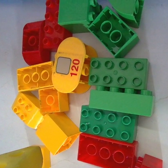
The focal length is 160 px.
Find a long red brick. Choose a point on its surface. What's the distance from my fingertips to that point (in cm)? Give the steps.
Where the fingertips would meet: at (106, 154), depth ≈ 9.4 cm
Long red brick: at (107, 152), depth ≈ 17.1 cm
Ahead = object depth − fingertip depth = 17.1 − 9.4 = 7.7 cm
Right of the fingertips ≈ 0.2 cm
Down from the fingertips ≈ 2.6 cm
Straight-line distance = √(ahead² + right² + down²) = √(7.7² + 0.2² + 2.6²) = 8.1 cm
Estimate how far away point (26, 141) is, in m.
0.25
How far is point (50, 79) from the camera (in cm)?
19.9
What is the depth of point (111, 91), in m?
0.16
